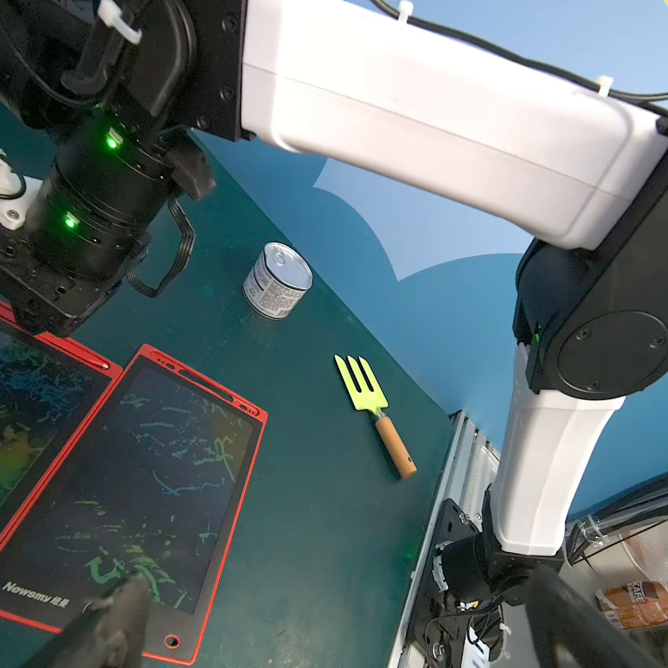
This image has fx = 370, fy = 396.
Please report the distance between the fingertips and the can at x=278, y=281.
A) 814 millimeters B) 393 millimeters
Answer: B
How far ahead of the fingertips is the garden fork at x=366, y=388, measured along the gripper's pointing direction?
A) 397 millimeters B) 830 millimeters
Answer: A
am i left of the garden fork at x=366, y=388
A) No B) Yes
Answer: B
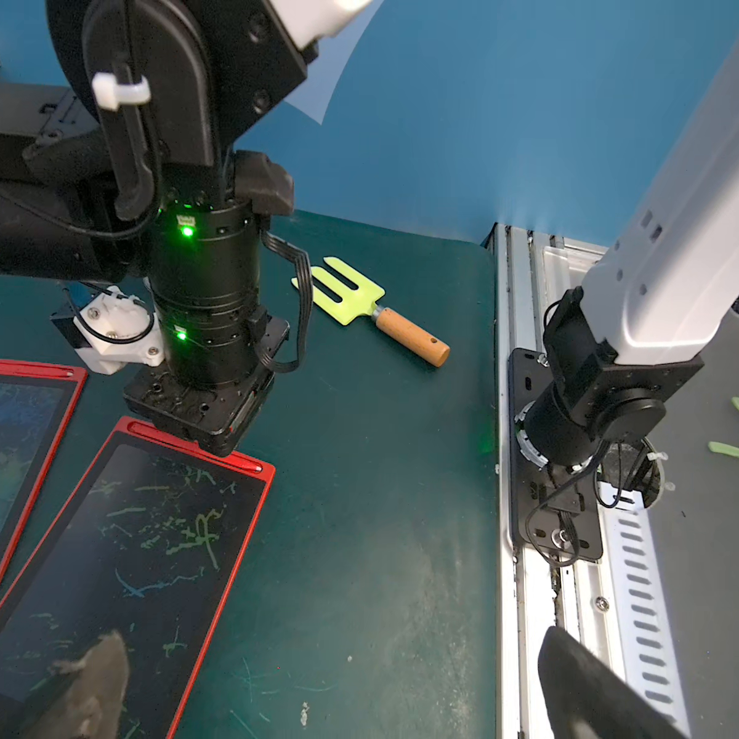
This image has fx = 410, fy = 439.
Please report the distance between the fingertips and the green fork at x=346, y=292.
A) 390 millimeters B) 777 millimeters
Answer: A
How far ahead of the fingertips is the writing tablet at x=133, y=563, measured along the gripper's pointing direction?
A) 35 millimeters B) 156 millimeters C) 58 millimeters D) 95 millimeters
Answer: B
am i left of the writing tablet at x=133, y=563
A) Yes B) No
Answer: B
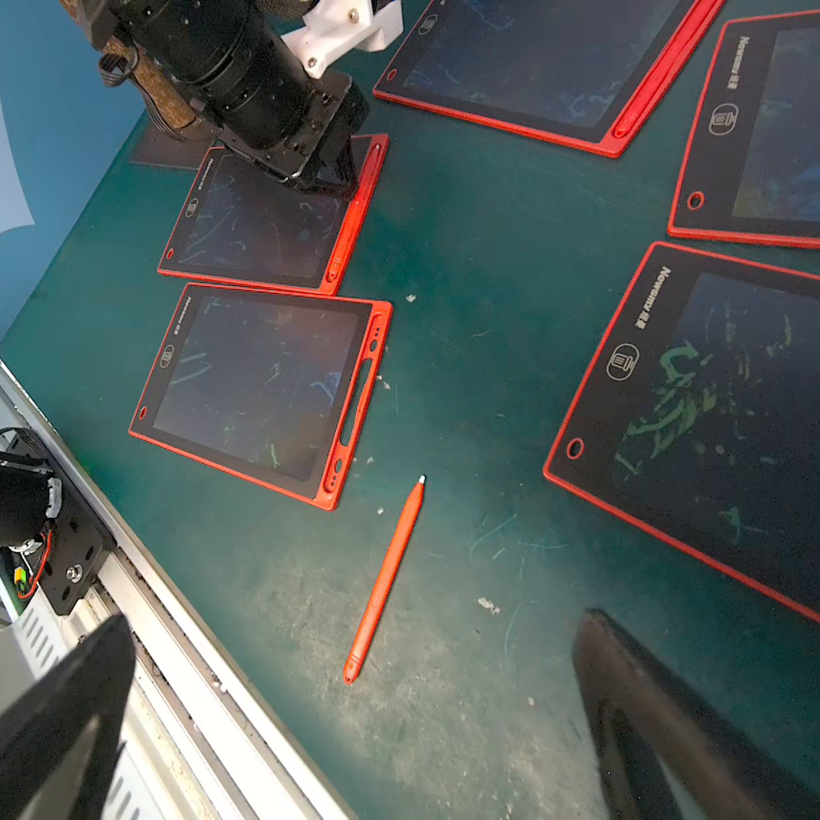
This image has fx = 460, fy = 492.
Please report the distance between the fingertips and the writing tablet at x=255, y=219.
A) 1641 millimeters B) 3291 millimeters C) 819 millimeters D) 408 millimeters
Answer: D
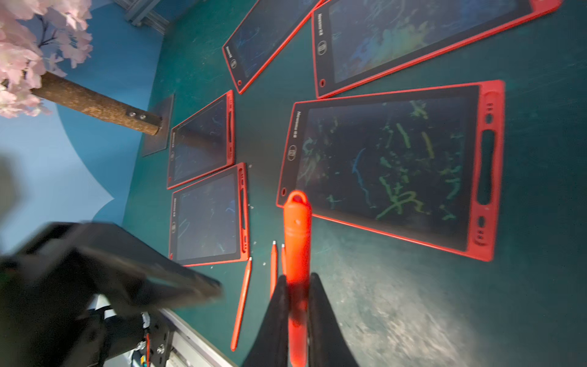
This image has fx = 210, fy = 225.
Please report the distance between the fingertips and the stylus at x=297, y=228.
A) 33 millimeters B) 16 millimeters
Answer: A
